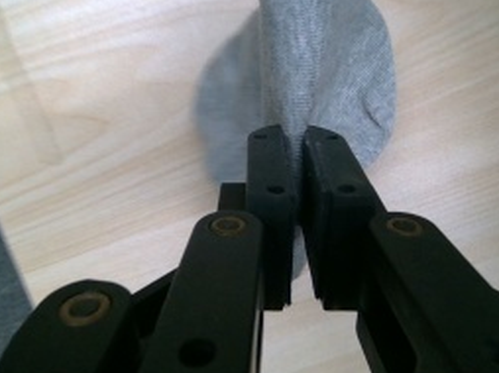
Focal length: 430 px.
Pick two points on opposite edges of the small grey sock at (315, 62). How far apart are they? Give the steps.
Physical span ~ 7.6 cm
Edge pixels: (202, 74), (392, 54)
Span in pixels = sqrt((392 - 202)**2 + (74 - 54)**2) = 191 px
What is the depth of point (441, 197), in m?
0.183
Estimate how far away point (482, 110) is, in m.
0.180
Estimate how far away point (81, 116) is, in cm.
17.8
